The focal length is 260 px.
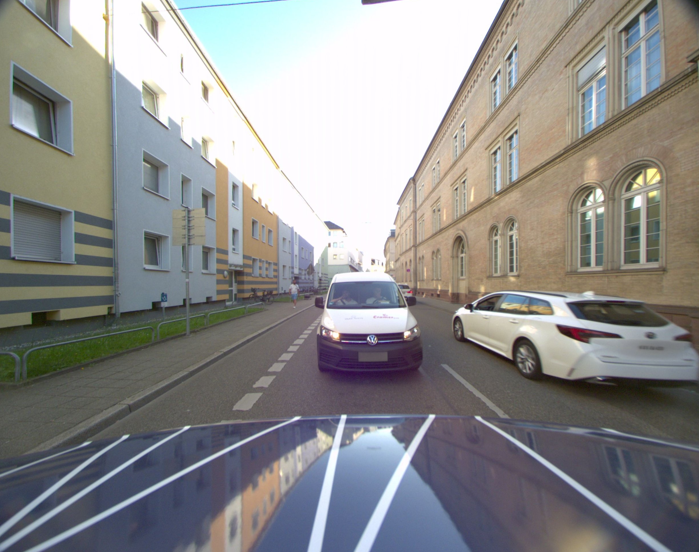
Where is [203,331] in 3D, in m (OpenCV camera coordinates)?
(-4.66, 1.76, 8.12)

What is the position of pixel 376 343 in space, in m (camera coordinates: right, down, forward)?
(0.40, 1.00, 3.81)

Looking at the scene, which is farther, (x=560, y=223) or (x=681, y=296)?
(x=560, y=223)

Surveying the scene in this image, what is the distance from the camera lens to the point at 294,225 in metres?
29.6

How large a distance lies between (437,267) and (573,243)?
579 inches

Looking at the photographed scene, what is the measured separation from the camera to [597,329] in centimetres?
329

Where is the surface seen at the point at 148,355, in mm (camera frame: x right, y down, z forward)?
(-4470, 1770, 5640)

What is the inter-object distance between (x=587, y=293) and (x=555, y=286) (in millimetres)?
1358

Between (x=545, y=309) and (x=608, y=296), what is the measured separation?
5.29 m

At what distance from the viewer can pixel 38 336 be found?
5870 millimetres

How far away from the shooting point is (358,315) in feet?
15.7

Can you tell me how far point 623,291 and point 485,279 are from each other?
7544 millimetres

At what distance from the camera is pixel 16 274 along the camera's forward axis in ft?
17.7

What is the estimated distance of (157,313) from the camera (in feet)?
31.5

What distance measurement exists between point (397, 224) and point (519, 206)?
4021 centimetres

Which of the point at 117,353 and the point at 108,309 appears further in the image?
the point at 108,309

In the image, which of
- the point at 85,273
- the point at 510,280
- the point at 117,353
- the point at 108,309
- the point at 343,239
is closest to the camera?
the point at 117,353

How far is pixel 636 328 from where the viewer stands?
10.3 feet

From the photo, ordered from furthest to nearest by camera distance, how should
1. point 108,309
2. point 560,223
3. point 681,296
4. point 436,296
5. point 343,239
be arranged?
point 343,239 → point 436,296 → point 560,223 → point 108,309 → point 681,296

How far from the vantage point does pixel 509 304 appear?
521cm

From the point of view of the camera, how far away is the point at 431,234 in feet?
82.7

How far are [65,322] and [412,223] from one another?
30497mm

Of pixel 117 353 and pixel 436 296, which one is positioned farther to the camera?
pixel 436 296
